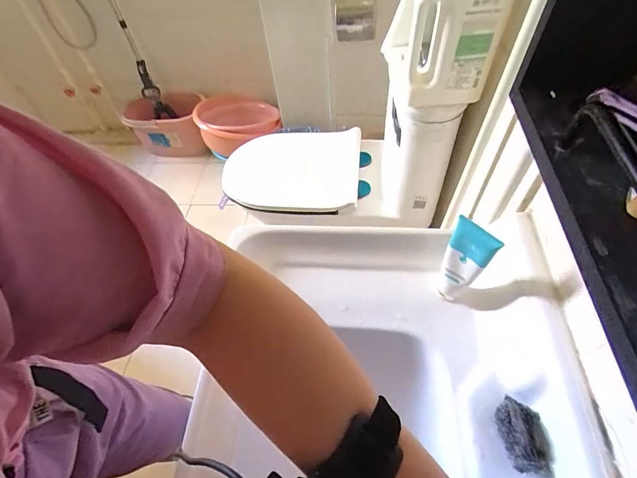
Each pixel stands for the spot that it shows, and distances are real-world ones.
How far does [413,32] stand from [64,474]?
0.81 meters

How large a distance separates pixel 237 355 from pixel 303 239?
360 mm

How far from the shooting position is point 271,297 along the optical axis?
235 millimetres

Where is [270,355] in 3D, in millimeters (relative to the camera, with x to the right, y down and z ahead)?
(-32, 78, 231)

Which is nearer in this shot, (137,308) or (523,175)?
(137,308)

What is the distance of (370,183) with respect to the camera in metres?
1.09

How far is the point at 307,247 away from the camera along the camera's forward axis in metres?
0.58

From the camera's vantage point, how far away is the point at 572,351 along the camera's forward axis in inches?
16.02

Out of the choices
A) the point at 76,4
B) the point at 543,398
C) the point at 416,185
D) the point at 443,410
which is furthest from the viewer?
the point at 76,4

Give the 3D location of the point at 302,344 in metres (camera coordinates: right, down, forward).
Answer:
(-0.011, 0.070, 0.230)

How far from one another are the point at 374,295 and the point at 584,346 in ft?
0.89

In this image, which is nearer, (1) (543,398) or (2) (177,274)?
(2) (177,274)

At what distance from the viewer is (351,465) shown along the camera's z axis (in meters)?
0.20

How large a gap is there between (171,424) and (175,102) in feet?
5.26

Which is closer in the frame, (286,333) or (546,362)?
(286,333)

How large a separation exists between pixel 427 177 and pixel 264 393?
77.0 cm

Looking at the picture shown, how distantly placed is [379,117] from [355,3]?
0.51 m

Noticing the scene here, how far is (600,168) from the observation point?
264mm

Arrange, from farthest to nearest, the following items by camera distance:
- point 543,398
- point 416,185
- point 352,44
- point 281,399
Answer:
point 352,44 > point 416,185 > point 543,398 > point 281,399

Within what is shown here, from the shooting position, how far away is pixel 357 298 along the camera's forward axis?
0.56 metres

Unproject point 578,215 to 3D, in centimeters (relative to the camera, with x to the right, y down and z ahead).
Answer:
(18.2, -1.7, 24.2)

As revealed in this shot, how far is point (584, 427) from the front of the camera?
376 millimetres

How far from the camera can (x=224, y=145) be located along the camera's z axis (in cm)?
152.7
